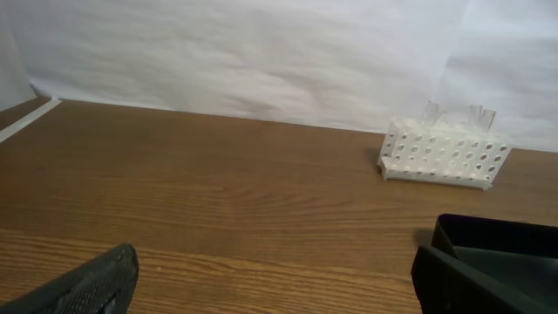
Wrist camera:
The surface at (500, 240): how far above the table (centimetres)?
2.6 centimeters
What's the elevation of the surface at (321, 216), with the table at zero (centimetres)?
0.0 centimeters
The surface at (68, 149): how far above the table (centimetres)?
0.0 centimeters
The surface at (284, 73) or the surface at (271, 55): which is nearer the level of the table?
the surface at (284, 73)
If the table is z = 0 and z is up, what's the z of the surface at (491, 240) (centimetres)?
2.5 centimeters
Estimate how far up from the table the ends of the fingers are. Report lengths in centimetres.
17.5 centimeters
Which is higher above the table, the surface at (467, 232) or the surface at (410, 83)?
the surface at (410, 83)
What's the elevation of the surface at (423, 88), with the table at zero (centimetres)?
11.0 centimeters
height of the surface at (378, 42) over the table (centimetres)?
18.8 centimeters
